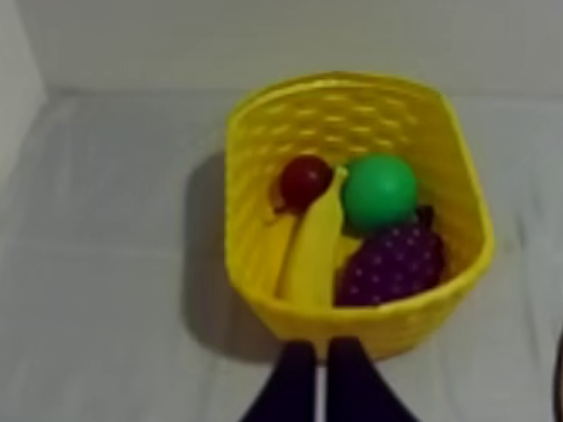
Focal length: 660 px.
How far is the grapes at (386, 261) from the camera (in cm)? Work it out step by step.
Real span ≈ 8.9 cm
Opposite edges: (336, 278), (442, 243)
Span in the image = √((442 − 336)² + (278 − 243)²) = 112 px
Distance = focal length × real span ÷ span in the image = 660 × 8.9 ÷ 112 = 52.4 cm
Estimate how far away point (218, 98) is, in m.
0.694
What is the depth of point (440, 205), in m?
0.529
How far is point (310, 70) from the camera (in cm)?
68.8
